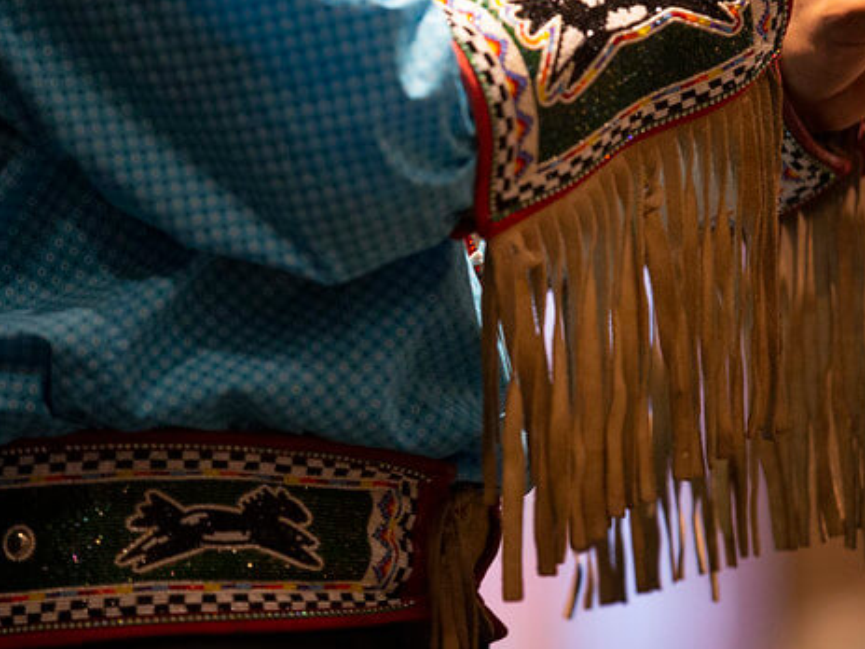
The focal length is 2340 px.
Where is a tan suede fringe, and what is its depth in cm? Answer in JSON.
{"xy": [677, 360], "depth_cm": 127.7}
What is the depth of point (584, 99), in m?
1.19
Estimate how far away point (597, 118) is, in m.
1.21
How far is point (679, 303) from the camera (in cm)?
127.9
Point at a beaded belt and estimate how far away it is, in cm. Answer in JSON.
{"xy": [159, 539], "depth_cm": 118.6}
